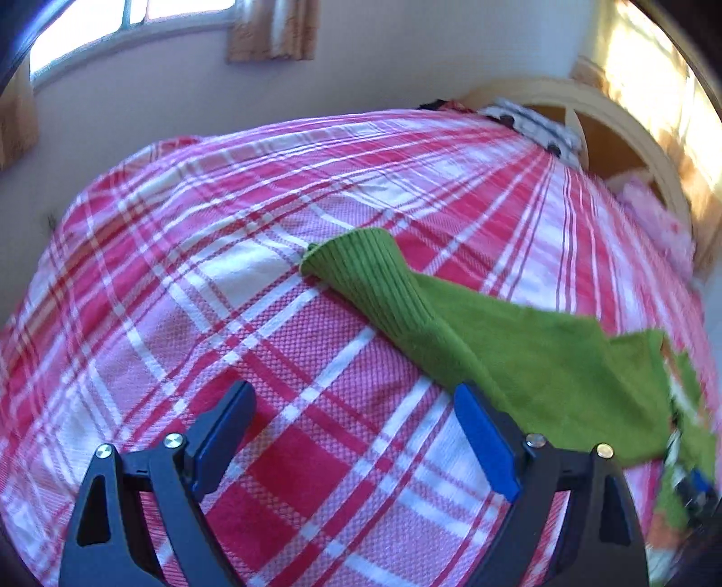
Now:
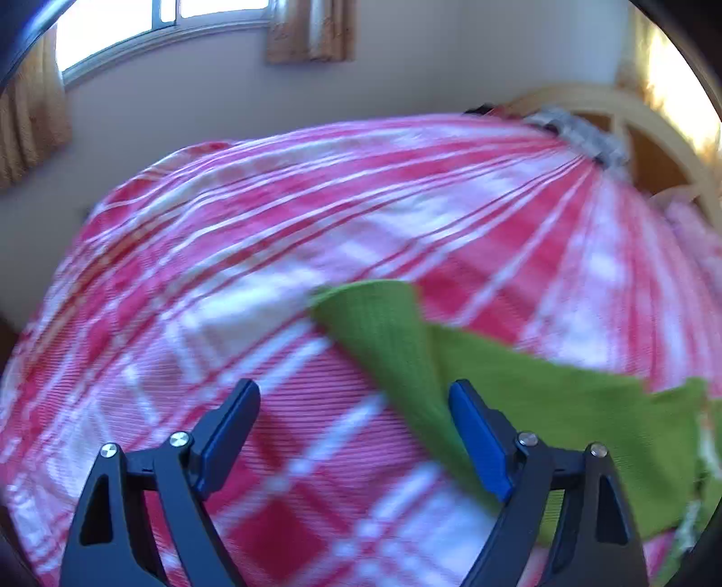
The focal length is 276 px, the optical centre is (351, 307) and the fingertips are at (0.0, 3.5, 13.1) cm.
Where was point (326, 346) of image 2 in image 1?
[320, 292]
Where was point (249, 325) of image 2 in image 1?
[251, 279]
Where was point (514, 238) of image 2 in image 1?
[471, 211]
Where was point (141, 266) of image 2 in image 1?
[133, 243]
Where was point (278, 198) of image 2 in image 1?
[260, 181]
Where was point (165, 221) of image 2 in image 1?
[153, 204]
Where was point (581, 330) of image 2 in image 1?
[534, 282]
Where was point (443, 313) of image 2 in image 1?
[415, 265]
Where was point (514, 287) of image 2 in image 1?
[474, 248]
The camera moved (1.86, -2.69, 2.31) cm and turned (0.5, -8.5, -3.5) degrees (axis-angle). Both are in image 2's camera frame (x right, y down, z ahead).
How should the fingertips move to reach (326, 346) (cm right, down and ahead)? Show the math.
Same point in image 1: (320, 292)
Lens distortion: small
Without the rotation = (320, 292) rotated by (-0.5, 8.5, 3.5) degrees = (362, 294)
Disparity in y = 294 - 346 = -52 px
Pixels from centre = 294 - 307 = -13 px
Depth = (focal length * move down - pixels from centre * move ahead) / disparity = (276 * (-2.69) - (-13) * 2.31) / (-52) = (-742.44 - (-30.03)) / (-52) = -712.41 / (-52) = 13.7 cm
Right of the camera = (x - centre x) * depth / focal length = (326 - 351) * 13.7 / 276 = -1.2 cm
Down from the camera = (y - centre y) * depth / focal length = (346 - 307) * 13.7 / 276 = 1.9 cm
Offset = (right, down, depth) - fingertips = (-1.2, 1.9, 13.7) - (0.0, 3.5, 13.1) = (-1.2, -1.6, 0.6) cm
If I closed now, would that point be between the fingertips? maybe
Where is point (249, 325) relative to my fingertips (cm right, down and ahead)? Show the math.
Same point in image 1: (251, 279)
Lens distortion: small
Without the rotation = (251, 279) rotated by (-0.5, 8.5, 3.5) degrees = (297, 278)
Disparity in x = 297 - 249 = 48 px
Pixels from centre = 297 - 351 = -54 px
Depth = (focal length * move right - pixels from centre * move ahead) / disparity = (276 * 1.86 - (-54) * 2.31) / 48 = (513.36 - (-124.74)) / 48 = 638.1 / 48 = 13.3 cm
Right of the camera ≈ -5.2 cm
Down from the camera ≈ 0.9 cm
Offset = (right, down, depth) - fingertips = (-5.2, 0.9, 13.3) - (0.0, 3.5, 13.1) = (-5.2, -2.6, 0.2) cm
If I closed now, would that point be between the fingertips? no
